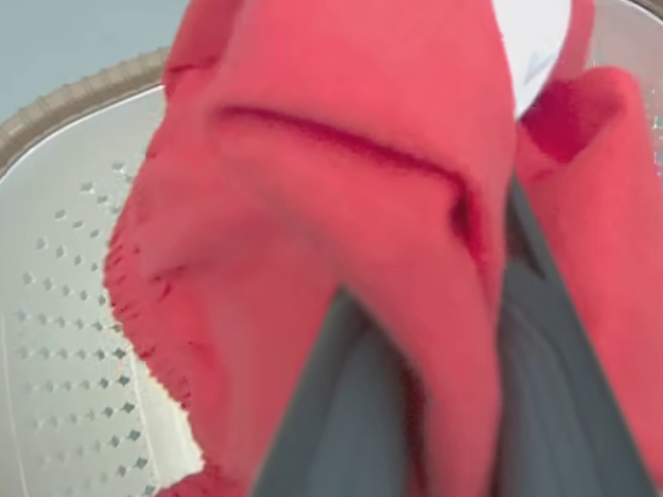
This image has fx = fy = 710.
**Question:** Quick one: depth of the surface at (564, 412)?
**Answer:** 6.4 cm.

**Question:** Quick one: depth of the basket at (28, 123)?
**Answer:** 24.8 cm.

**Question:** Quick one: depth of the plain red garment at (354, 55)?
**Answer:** 7.7 cm.

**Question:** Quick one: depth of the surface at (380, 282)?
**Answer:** 7.2 cm.

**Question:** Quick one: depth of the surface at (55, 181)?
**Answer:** 27.4 cm.

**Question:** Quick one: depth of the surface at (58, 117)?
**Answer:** 25.2 cm.

